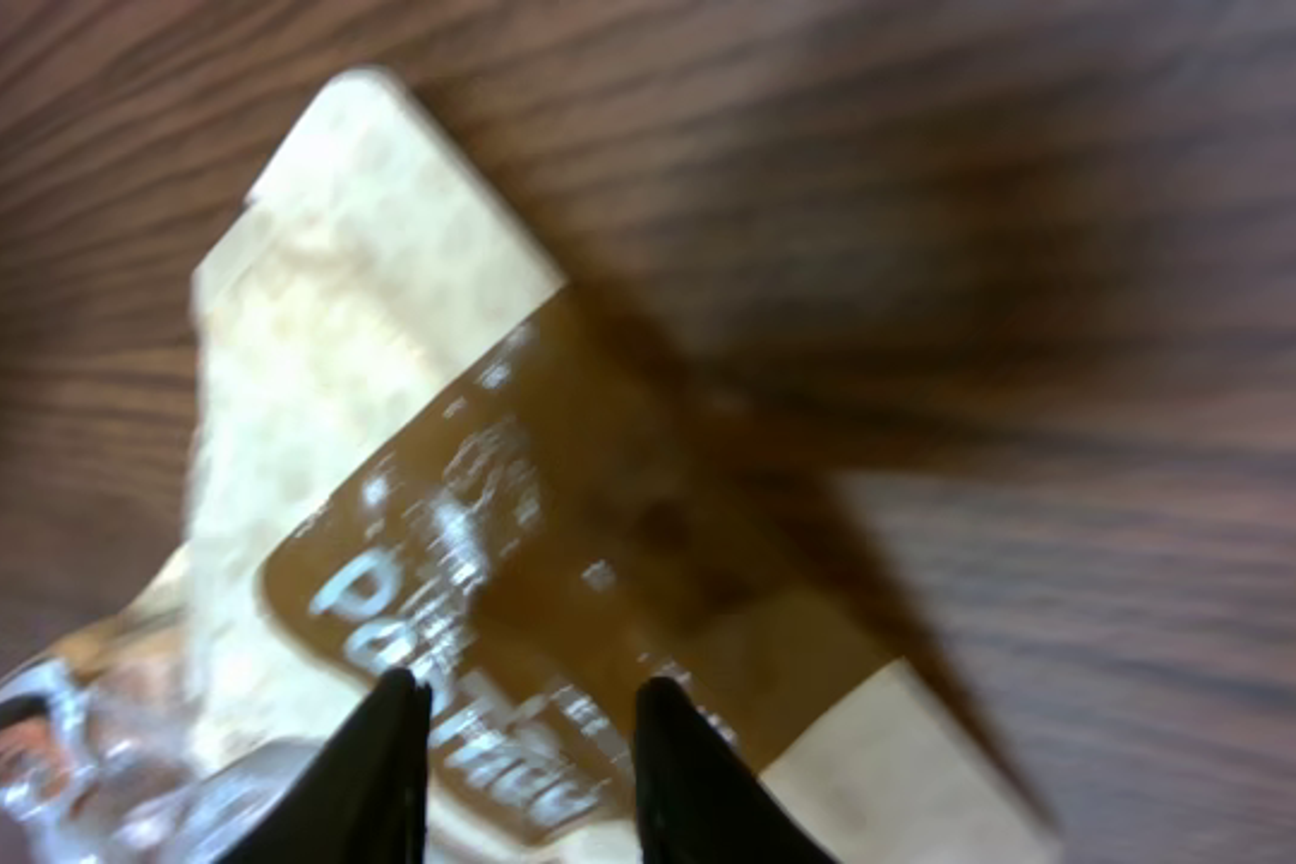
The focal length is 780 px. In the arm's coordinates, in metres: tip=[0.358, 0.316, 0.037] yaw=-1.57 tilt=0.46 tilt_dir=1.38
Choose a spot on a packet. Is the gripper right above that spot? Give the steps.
Packet: at (459, 524)
Going straight down, the gripper lands at: (601, 646)
Error right in the picture: about -0.020 m
Error up in the picture: about 0.016 m
Picture right, in the arm's axes = (cos(yaw), sin(yaw)) = (cos(-1.57), sin(-1.57)) = (0.001, -1.000)
Picture up, in the arm's axes = (-sin(yaw), cos(yaw)) = (1.000, 0.001)
Move = error right * picture right + error up * picture up = -0.020 * (0.001, -1.000) + 0.016 * (1.000, 0.001) = (0.016, 0.020) m
Target = tip + move = (0.358, 0.316) + (0.016, 0.020) = (0.374, 0.336) m
Distance to move = sqrt(0.016^2 + 0.020^2) = 0.026 m
Lined up (within 0.02 m)? 0.026 >= 0.02, so no
